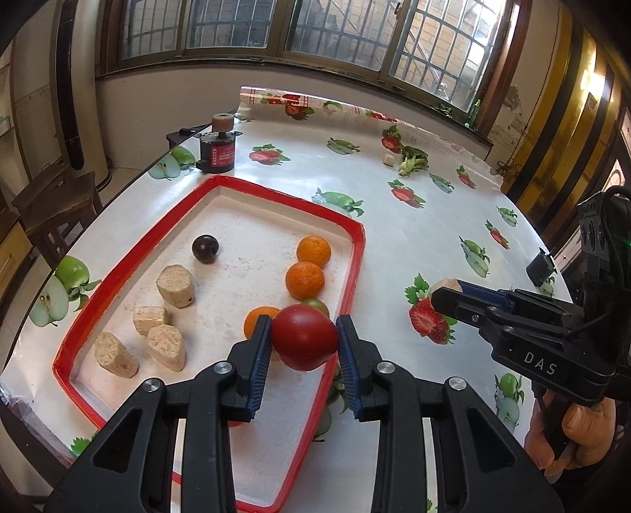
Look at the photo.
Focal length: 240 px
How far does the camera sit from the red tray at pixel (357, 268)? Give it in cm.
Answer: 23.7 cm
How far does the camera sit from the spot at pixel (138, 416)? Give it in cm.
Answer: 5.1 cm
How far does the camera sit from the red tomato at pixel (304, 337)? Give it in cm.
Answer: 10.4 cm
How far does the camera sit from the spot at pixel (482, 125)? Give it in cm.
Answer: 97.8 cm
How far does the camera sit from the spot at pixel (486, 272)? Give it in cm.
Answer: 32.9 cm
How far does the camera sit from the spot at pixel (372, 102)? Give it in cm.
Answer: 109.4 cm
